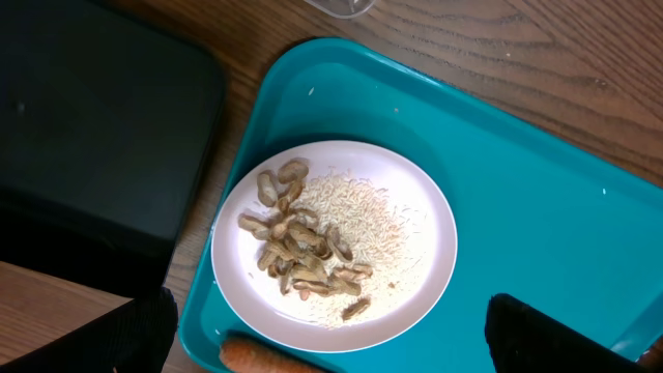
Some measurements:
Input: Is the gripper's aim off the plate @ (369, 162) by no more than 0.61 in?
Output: nope
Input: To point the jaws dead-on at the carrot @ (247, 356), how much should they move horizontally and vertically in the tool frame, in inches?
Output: left 3 in, down 7 in
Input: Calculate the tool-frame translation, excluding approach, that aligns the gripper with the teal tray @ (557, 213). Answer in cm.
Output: right 19 cm, down 7 cm
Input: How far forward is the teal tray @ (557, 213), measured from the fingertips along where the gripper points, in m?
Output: 0.17 m
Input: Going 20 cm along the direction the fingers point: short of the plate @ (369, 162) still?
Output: nope
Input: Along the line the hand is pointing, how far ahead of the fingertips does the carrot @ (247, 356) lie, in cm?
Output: 13 cm
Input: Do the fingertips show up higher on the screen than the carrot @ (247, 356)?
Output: yep
